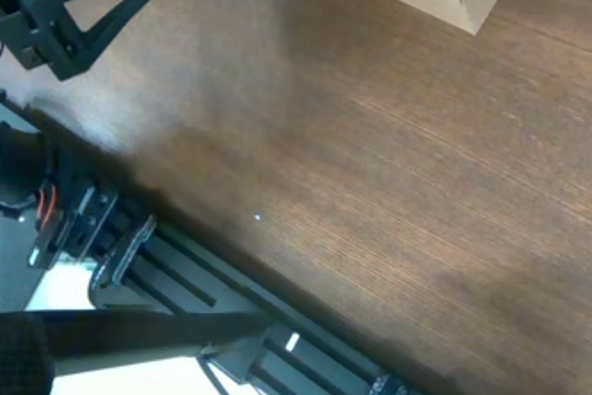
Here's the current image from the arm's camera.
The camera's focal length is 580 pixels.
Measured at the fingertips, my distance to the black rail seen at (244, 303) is 0.340 meters.
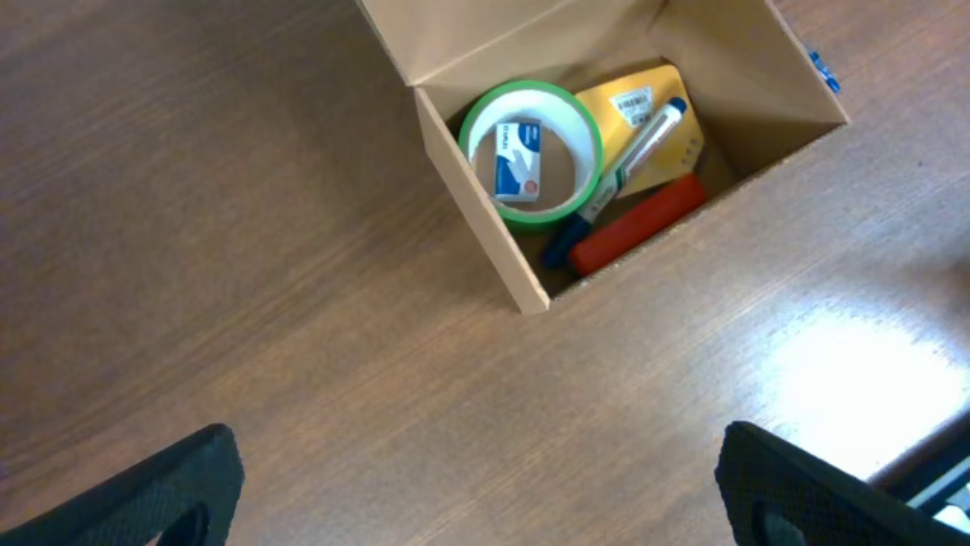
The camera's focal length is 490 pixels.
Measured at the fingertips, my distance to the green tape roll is 0.258 meters.
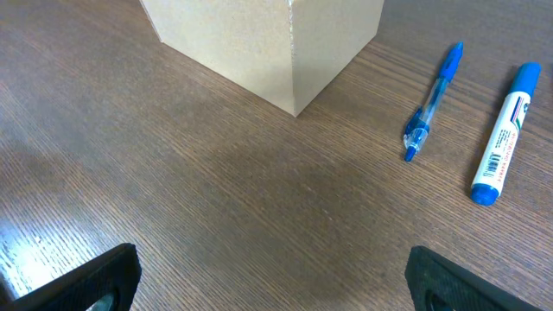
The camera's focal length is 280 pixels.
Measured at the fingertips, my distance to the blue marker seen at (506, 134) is 0.199 meters.
